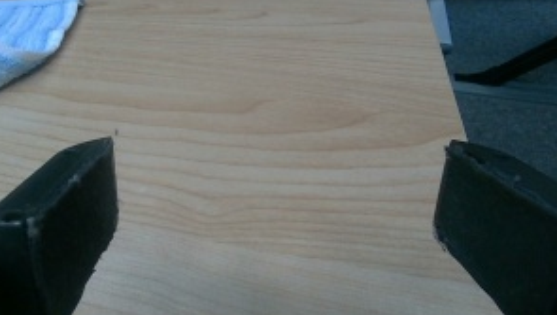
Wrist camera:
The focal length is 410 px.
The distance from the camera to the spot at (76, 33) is 9.8 in.
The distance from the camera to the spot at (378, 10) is 11.3 in.
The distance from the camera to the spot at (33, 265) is 2.4 in.
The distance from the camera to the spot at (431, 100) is 8.4 in.
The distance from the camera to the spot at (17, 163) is 6.6 in.
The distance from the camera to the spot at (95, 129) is 7.3 in.
